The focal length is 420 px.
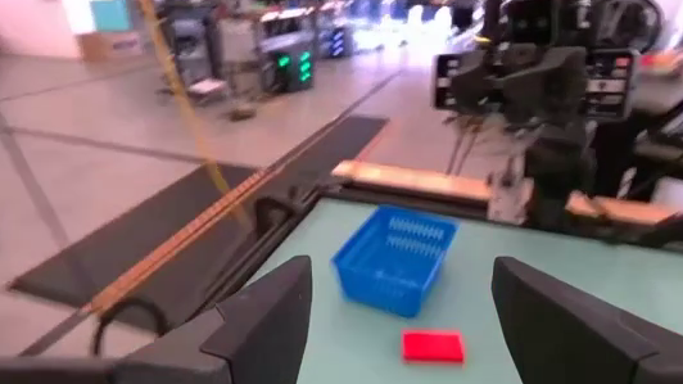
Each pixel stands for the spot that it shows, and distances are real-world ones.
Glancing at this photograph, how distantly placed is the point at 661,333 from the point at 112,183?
2906 mm

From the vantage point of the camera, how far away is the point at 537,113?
0.36 m

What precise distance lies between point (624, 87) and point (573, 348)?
0.37 meters

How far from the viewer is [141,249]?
194.8 centimetres

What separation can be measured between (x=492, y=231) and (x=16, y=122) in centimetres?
412.5

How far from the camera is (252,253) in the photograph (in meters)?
0.55

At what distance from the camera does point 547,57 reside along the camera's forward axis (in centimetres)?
37.1

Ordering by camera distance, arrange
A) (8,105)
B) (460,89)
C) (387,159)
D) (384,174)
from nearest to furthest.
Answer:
1. (460,89)
2. (384,174)
3. (387,159)
4. (8,105)

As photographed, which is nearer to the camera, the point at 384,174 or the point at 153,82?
the point at 384,174

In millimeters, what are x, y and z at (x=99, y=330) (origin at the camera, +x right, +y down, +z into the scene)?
(-689, 397, 1198)

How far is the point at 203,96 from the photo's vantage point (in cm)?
420.9

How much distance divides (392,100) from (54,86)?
351.0 cm

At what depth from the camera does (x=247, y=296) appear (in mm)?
84

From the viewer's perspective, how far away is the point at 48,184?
8.487 ft

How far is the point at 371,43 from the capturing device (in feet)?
15.34

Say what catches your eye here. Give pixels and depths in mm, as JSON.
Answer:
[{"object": "red block", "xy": [432, 347], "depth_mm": 407}, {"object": "blue tray", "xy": [393, 258], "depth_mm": 553}]

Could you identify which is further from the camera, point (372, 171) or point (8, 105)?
point (8, 105)

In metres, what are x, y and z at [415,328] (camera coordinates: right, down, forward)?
(0.081, 0.148, 0.443)
